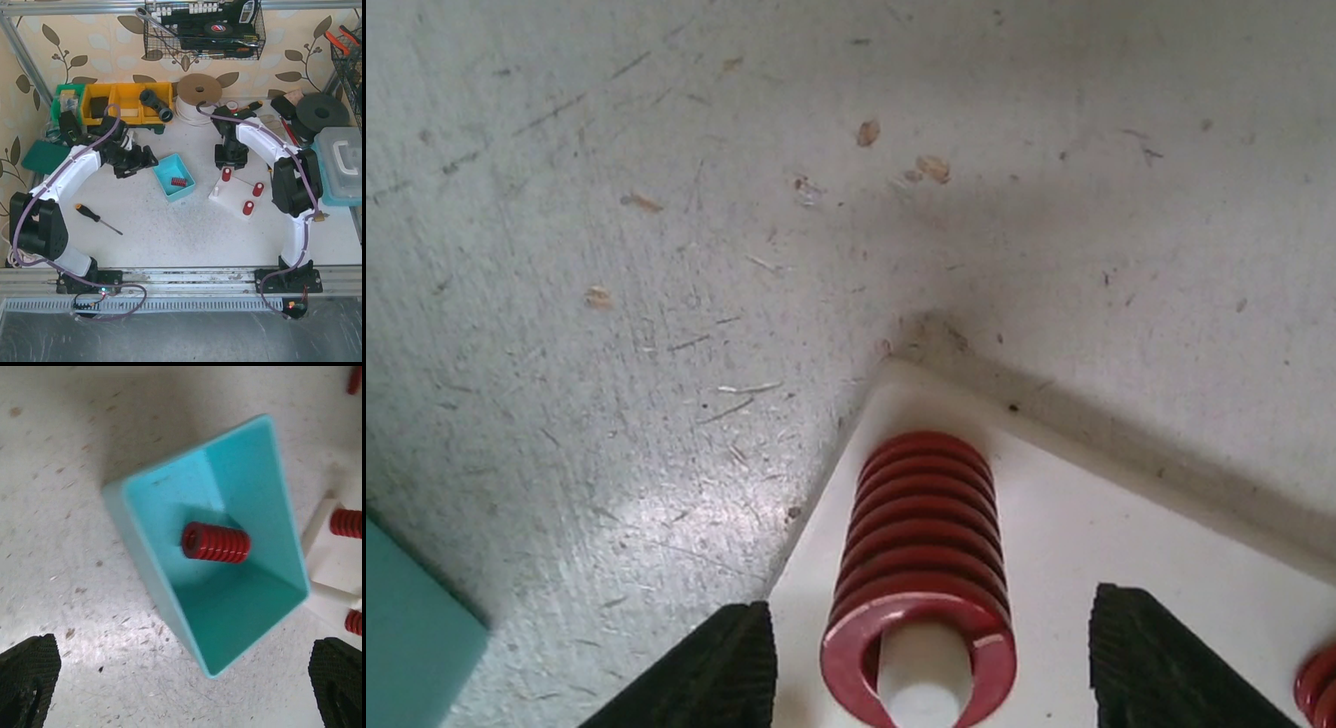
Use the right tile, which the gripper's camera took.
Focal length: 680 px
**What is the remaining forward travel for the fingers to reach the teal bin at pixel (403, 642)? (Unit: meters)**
Estimated 0.04 meters.

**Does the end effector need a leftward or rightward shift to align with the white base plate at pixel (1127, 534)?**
Easy: right.

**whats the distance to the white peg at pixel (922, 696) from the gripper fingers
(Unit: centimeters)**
The gap is 1 centimeter.

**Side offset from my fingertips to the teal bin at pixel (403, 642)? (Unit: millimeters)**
From here, 123 millimeters left.

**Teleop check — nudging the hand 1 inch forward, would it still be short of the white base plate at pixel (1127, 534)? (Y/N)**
Y

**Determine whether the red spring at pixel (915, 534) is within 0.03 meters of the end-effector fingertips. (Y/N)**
Y

